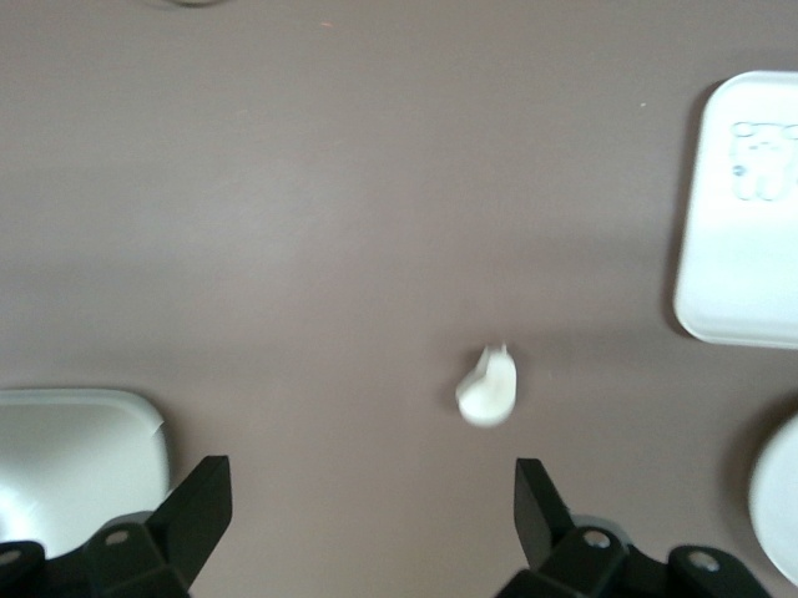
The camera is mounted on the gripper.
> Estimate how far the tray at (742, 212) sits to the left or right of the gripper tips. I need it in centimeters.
right 30
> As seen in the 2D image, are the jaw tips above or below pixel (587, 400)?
below
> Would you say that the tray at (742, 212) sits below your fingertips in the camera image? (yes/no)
no
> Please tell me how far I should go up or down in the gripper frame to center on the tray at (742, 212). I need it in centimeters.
up 12
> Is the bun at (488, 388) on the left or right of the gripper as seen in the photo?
right
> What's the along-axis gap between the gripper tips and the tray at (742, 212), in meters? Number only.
0.25
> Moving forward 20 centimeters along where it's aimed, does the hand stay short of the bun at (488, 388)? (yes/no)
yes
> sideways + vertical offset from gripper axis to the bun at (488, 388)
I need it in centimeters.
right 8, down 3
